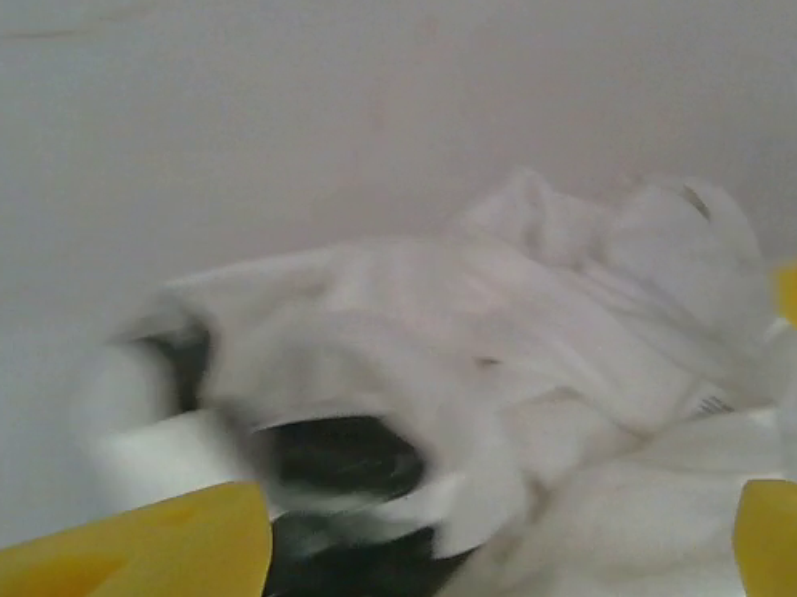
1. Suppose a robot must pull the cloth at column 555, row 376, not push it, so it lines up with the image centre. Which side of the cloth at column 555, row 376 should the gripper hold, left or right?
A) left
B) right
A) left
2. The small printed label at column 707, row 405 sits toward which compass direction, west or east, if this photo was taken with the camera level and looking north?
A) west
B) east
B) east
